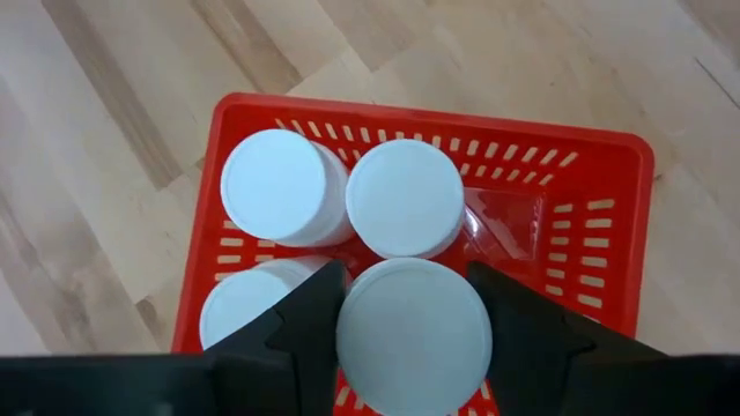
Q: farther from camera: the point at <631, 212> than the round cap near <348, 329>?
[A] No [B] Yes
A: [B] Yes
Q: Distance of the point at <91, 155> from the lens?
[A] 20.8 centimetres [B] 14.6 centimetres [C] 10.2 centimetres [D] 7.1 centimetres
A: [A] 20.8 centimetres
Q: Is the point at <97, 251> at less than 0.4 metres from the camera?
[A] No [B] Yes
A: [B] Yes
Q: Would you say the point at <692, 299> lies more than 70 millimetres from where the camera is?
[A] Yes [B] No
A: [A] Yes
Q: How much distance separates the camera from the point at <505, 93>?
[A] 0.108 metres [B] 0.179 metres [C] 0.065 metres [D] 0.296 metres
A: [B] 0.179 metres
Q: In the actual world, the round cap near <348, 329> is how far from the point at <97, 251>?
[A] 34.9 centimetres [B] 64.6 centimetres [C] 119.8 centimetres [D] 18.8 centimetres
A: [D] 18.8 centimetres
